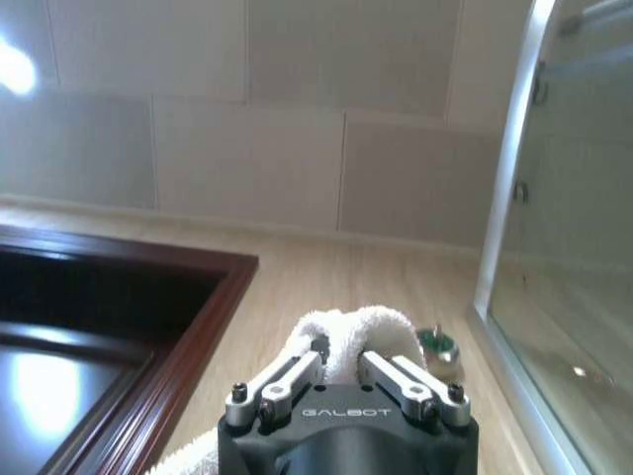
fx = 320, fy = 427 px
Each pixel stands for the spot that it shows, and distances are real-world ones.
The estimated distance from the spot at pixel 194,290 to the spot at pixel 191,366 is 11.8 inches.
The estimated distance from the spot at pixel 599,387 to the spot at pixel 562,175 is 10.2 inches.
The estimated distance from the spot at pixel 97,47 to the spot at pixel 483,256 is 45.5 inches.
